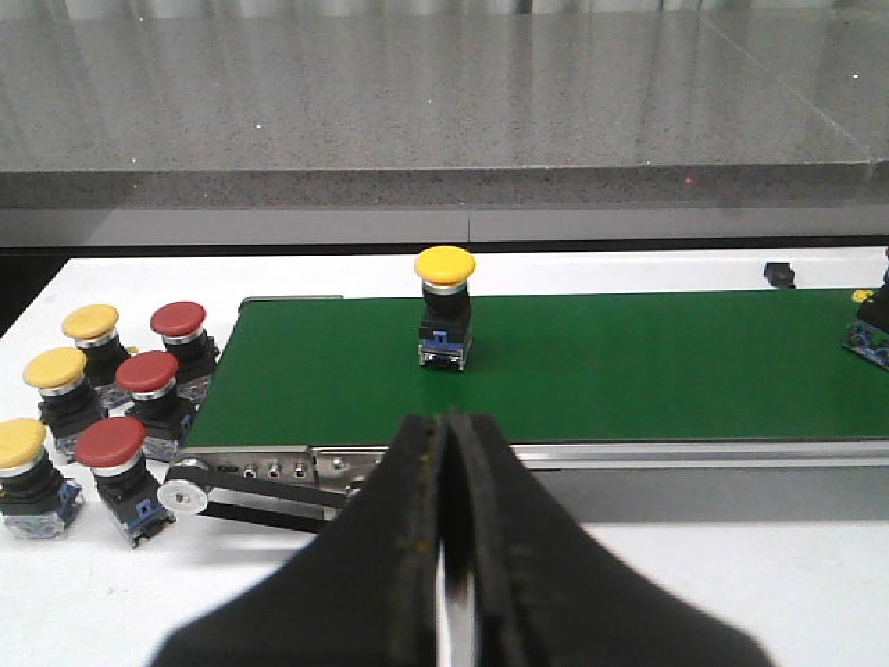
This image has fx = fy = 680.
Q: What's the camera depth reading for the yellow button at <442, 264>?
A: approx. 16.3 inches
Q: would the yellow button at <442, 264> be more than 1 inch across
Return a boolean.
A: true
